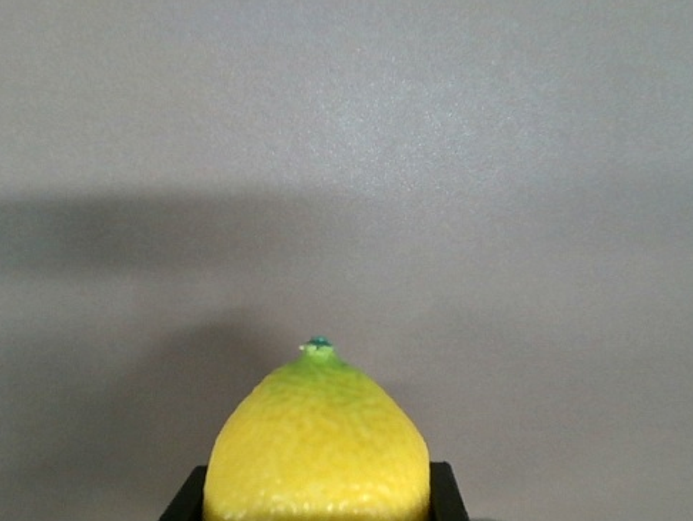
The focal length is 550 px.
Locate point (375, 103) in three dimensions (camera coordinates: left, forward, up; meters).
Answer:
(-0.011, 0.213, 0.060)

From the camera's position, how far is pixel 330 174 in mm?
214

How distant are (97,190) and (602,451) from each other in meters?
0.240

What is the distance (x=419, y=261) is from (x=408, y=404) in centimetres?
6.1

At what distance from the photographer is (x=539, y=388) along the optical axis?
23.6 centimetres

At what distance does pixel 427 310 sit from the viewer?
0.741 feet

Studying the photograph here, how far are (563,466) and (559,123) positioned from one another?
0.150m

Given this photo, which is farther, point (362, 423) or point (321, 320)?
point (321, 320)

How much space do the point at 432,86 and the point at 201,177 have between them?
0.310 feet

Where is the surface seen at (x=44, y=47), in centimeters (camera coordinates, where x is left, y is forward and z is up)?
(10.6, 19.8, 7.5)

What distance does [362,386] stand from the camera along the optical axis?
0.134 m

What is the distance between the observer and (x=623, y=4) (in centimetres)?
21.7

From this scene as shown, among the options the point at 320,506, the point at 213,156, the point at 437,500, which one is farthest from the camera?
the point at 213,156

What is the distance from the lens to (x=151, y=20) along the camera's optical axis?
0.201 m

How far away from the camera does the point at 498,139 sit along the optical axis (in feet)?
0.720

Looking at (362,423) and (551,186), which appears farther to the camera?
(551,186)

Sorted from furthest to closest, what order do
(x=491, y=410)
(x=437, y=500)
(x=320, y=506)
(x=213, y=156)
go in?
(x=491, y=410) > (x=213, y=156) > (x=437, y=500) > (x=320, y=506)

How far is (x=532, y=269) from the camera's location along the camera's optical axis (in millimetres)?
228

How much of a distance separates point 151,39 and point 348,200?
0.299ft

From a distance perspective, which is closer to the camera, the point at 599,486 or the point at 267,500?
the point at 267,500

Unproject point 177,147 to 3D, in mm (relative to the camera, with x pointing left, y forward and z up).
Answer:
(62, 207, 42)

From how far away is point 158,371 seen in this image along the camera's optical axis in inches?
8.56

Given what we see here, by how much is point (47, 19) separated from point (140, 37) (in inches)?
1.23
